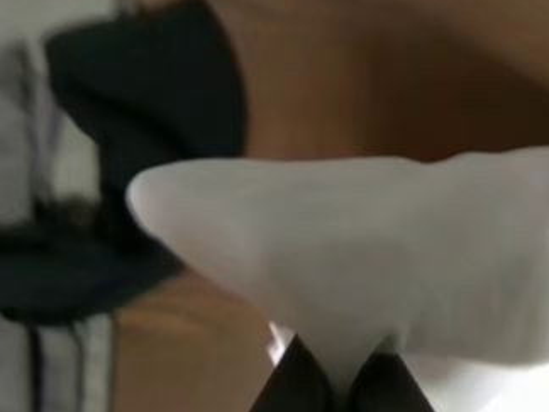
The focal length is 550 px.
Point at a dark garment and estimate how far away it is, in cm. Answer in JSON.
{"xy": [144, 75], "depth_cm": 39.1}
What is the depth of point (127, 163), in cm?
36.5
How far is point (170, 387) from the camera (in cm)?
35.2
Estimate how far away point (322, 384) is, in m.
0.072
